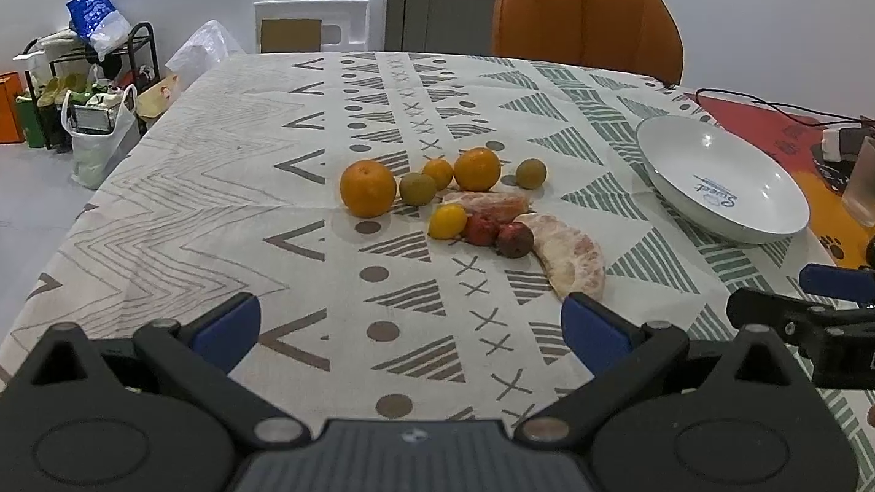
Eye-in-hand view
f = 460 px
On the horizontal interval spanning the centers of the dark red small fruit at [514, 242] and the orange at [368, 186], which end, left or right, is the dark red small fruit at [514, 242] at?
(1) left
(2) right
(2) right
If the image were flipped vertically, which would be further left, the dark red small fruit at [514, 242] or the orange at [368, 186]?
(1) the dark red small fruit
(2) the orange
(2) the orange
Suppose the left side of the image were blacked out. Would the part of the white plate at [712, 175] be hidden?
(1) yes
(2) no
(2) no
